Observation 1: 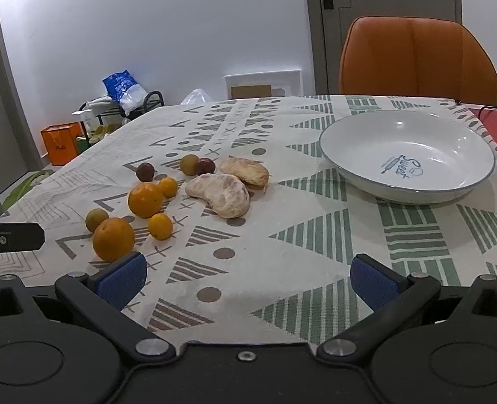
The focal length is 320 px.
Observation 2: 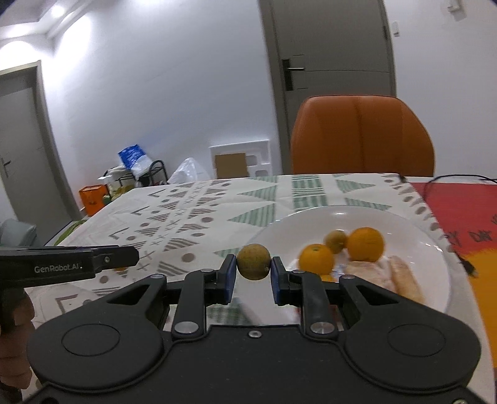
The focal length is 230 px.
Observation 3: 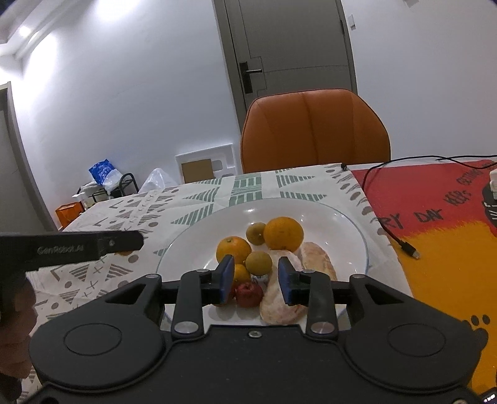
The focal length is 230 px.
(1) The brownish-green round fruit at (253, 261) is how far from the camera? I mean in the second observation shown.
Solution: 12.6 cm.
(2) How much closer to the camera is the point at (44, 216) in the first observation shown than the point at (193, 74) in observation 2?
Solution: 113.9 cm.
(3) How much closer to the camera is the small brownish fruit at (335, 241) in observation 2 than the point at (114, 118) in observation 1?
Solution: 186.3 cm.
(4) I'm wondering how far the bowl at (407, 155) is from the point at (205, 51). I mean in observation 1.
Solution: 172.6 cm.
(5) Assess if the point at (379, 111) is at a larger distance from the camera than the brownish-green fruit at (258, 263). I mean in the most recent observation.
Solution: Yes.
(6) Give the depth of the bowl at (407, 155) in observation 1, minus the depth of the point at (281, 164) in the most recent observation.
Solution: -33.3 cm.
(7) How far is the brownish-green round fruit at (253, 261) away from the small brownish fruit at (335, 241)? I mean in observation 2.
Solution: 14.9 cm.
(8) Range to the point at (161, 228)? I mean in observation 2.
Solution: 36.9 cm.
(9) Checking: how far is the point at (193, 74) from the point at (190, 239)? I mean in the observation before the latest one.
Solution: 162.4 cm.
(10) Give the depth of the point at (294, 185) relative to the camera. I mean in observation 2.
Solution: 44.2 cm.
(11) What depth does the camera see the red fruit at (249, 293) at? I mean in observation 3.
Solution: 19.6 cm.
